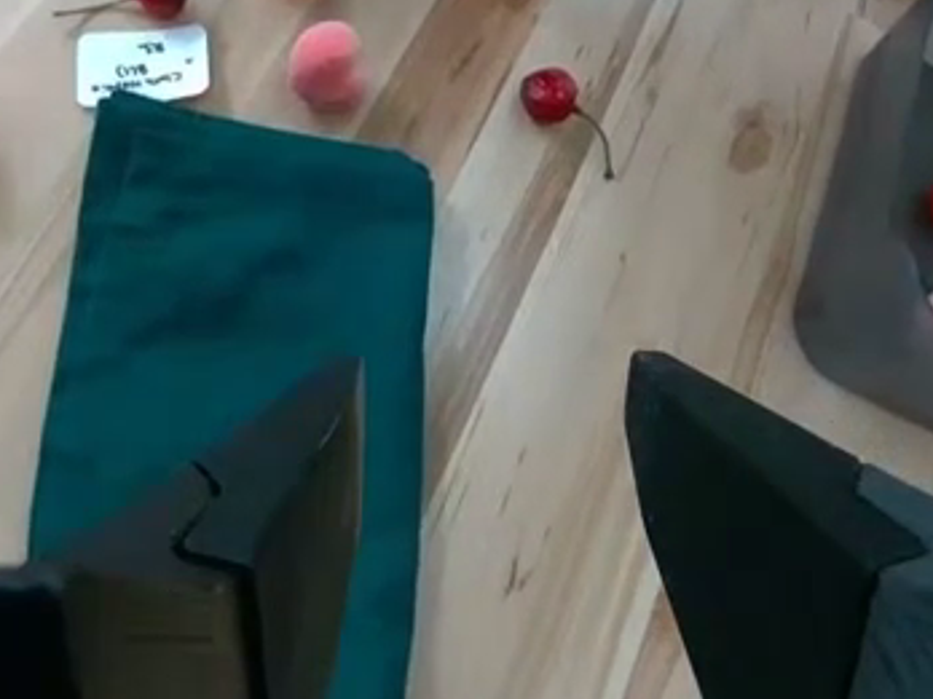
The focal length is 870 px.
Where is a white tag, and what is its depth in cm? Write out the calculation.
Location: (148, 62)
Edges: (77, 69), (208, 61)
Apparent span = √((208 - 77)² + (69 - 61)²) = 131 px
Real span ≈ 5.0 cm
Depth = focal length × real span / apparent span = 870 × 5.0 / 131 = 33.2 cm
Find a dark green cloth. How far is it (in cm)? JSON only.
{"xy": [256, 226], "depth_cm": 31.6}
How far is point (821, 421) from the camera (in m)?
0.347
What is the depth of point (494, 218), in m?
0.350
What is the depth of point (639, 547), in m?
0.315
